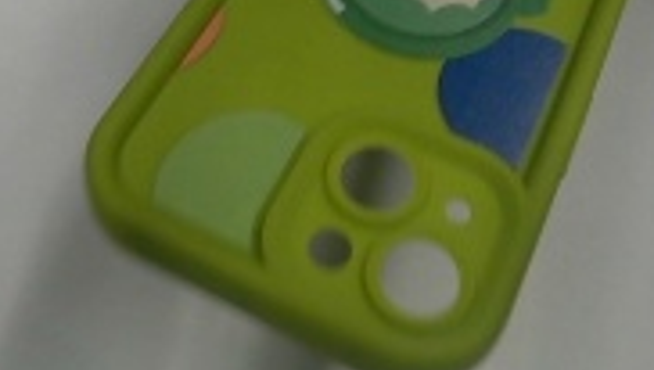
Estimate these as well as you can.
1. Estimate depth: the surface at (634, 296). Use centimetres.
Approx. 21.3 centimetres.
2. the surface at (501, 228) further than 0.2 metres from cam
No.
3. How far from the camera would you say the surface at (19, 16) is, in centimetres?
Approx. 23.6 centimetres.
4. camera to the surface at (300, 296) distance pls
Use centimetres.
Approx. 12.1 centimetres.
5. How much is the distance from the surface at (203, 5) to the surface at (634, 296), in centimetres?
Approx. 13.9 centimetres.
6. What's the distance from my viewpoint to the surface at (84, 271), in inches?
Approx. 8.1 inches.
